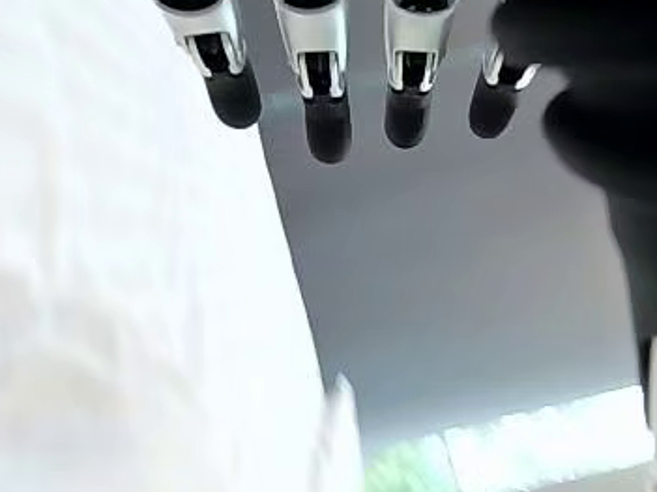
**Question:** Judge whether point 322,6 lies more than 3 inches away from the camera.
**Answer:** yes

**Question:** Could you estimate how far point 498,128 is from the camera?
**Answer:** roughly 7.2 inches

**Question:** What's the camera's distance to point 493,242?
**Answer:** roughly 58.1 inches

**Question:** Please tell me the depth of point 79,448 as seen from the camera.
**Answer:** roughly 10.6 inches

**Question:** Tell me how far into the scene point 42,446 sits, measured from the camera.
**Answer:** roughly 9.6 inches

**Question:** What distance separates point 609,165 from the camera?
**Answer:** roughly 2.5 inches

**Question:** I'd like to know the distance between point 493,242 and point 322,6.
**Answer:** roughly 54.9 inches

